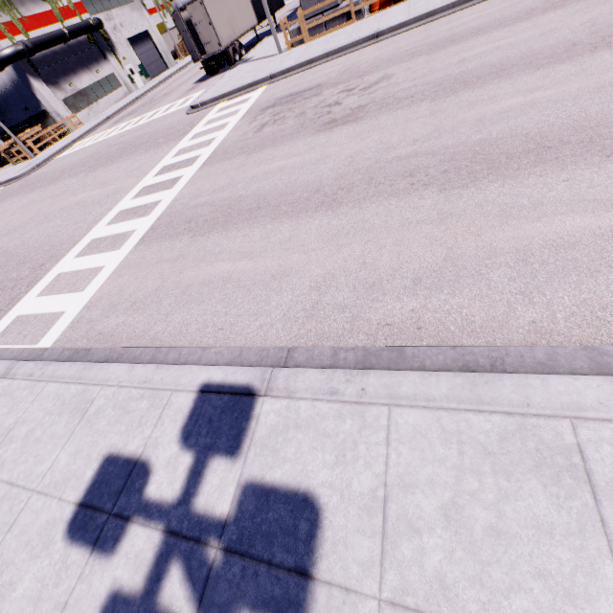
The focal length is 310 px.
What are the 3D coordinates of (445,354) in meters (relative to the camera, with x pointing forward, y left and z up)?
(2.99, -1.36, -0.47)

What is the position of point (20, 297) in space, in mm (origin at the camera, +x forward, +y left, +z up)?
(7875, 7346, 234)

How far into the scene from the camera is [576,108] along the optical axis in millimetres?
4969

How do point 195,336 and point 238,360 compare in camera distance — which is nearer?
point 238,360

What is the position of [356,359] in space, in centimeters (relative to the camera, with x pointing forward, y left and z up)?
(329, -54, -57)

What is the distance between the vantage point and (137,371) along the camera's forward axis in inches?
159

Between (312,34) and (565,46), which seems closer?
(565,46)

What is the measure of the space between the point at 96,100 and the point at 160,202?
124ft

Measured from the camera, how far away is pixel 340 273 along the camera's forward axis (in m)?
4.35

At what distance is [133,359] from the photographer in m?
4.57

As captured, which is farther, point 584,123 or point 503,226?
point 584,123

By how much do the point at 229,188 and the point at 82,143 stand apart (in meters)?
24.9

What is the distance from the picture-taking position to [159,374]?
3.85 meters

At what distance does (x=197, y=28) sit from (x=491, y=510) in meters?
28.8

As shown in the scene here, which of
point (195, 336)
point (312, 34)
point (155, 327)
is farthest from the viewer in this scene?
point (312, 34)

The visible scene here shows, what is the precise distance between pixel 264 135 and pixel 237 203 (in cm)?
396

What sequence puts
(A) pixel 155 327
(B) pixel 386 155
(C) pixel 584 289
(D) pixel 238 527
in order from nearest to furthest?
1. (D) pixel 238 527
2. (C) pixel 584 289
3. (A) pixel 155 327
4. (B) pixel 386 155

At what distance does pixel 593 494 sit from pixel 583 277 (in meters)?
2.15

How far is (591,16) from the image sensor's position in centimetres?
705

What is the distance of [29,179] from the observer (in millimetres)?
21344

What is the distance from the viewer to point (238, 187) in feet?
25.2

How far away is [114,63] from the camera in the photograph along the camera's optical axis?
36344 mm

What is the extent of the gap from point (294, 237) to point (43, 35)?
137 ft
